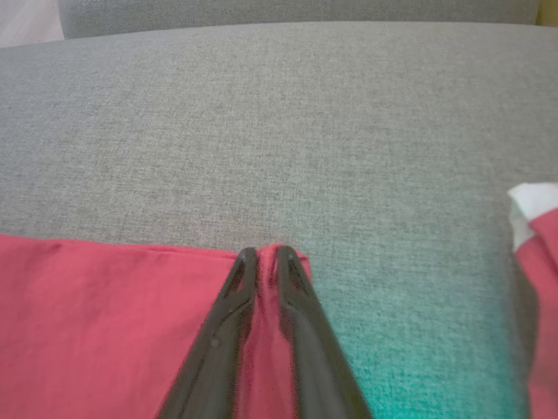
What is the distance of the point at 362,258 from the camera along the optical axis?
106 mm

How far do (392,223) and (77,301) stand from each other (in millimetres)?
121

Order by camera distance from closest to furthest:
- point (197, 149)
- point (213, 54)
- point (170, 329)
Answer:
point (170, 329)
point (197, 149)
point (213, 54)

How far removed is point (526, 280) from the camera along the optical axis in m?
0.10

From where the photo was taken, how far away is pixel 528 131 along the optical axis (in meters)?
0.14

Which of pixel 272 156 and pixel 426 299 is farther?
pixel 272 156

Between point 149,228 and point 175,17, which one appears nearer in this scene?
point 149,228

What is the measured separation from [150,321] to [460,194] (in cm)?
12.7

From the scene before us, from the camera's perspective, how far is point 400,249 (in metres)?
0.11

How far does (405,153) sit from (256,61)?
100 mm

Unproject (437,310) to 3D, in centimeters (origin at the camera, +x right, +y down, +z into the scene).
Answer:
(5.4, 3.4, 9.7)

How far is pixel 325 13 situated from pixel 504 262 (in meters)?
0.29

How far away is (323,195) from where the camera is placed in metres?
0.12

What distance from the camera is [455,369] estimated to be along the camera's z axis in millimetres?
89

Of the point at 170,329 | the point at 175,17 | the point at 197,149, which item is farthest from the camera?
the point at 175,17

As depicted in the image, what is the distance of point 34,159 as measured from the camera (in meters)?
0.14

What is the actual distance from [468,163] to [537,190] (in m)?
0.04

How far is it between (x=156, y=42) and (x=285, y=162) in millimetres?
139

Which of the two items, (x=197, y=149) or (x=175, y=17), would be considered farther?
(x=175, y=17)

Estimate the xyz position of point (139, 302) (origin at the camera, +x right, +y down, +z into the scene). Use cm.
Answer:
(-5.0, 3.3, 9.7)

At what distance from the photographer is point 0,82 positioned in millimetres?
180

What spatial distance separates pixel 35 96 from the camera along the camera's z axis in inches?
6.53

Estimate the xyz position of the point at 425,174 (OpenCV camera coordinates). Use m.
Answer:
(0.061, -0.014, 0.124)
